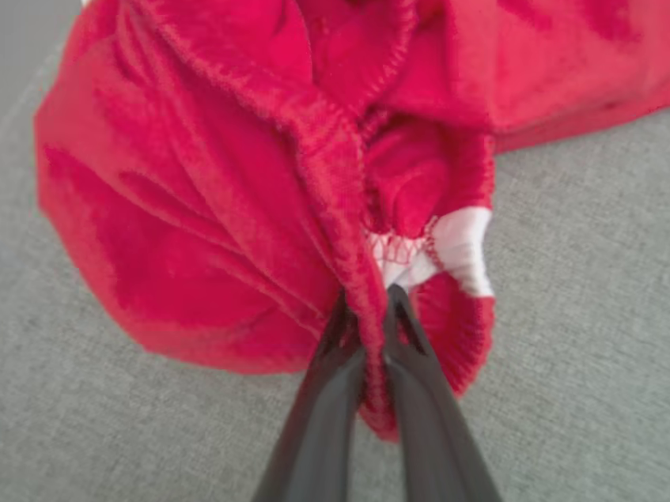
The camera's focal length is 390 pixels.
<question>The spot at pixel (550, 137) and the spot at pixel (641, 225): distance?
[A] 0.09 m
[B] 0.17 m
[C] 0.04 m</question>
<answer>C</answer>
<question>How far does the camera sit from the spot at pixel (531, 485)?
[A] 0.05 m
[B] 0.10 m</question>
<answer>B</answer>
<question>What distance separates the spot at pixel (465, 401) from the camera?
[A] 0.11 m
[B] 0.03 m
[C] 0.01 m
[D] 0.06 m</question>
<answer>A</answer>
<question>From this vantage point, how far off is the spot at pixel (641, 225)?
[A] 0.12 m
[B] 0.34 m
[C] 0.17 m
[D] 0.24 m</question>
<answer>A</answer>
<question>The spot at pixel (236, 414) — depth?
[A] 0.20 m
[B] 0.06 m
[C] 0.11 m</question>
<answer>C</answer>
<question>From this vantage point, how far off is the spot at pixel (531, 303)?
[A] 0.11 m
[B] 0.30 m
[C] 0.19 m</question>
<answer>A</answer>
